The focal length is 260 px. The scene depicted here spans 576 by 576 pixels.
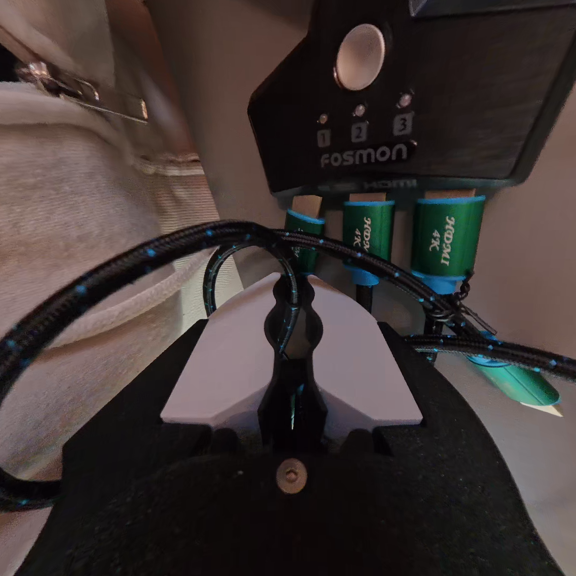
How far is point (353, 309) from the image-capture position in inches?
3.96

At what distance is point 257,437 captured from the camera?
2.93 inches

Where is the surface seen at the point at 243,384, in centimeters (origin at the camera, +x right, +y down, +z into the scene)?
(-1.2, 2.7, 7.2)

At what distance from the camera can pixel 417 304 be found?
0.394 feet

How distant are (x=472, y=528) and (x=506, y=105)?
3.51 inches

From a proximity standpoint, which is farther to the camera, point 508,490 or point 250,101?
point 250,101

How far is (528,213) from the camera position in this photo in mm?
86

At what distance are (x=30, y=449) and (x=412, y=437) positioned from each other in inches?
4.67

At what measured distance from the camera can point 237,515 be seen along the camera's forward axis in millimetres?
44

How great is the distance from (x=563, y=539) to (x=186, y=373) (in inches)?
8.06

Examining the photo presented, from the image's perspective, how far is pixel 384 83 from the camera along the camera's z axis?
0.07 meters

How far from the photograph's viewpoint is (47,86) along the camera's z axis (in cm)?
8.7

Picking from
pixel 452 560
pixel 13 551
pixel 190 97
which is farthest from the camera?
pixel 190 97

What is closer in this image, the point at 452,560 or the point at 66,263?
the point at 452,560

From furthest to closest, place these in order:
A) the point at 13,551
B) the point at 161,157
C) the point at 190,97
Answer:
the point at 161,157, the point at 190,97, the point at 13,551

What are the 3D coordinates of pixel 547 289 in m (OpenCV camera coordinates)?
(0.093, 0.001, 0.091)

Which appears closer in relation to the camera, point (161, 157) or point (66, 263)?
point (66, 263)

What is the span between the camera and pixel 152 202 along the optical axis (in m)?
0.16

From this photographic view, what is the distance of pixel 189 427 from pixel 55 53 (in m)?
0.12

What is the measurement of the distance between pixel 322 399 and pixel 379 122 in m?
0.08

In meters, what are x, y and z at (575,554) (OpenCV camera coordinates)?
(0.147, 0.136, 0.126)

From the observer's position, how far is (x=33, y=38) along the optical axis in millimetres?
83

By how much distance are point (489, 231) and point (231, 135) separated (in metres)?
0.13
